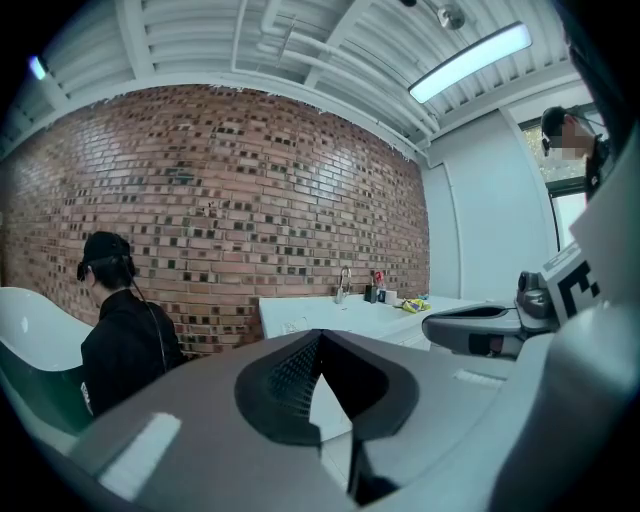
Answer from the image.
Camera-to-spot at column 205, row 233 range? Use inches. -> About 28.3 inches.
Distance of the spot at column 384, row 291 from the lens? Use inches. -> Roughly 42.4 inches.
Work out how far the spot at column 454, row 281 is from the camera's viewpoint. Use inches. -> 52.6 inches from the camera.
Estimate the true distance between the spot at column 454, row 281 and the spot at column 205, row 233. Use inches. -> Straight line: 89.2 inches.
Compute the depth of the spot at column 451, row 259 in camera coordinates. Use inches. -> Close to 54.8 inches.
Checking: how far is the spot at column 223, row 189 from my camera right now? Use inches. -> Close to 30.1 inches.
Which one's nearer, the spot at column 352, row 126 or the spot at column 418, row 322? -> the spot at column 418, row 322
